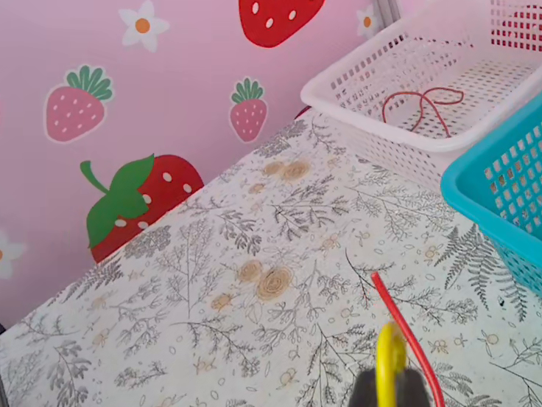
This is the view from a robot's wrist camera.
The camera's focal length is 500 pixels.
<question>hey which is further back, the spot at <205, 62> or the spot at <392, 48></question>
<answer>The spot at <205, 62>.</answer>
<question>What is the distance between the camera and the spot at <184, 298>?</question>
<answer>579 mm.</answer>
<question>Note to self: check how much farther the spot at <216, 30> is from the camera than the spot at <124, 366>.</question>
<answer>203 mm.</answer>
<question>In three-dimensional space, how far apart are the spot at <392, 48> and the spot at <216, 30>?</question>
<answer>268 mm.</answer>
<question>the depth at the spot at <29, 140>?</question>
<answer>683 mm.</answer>
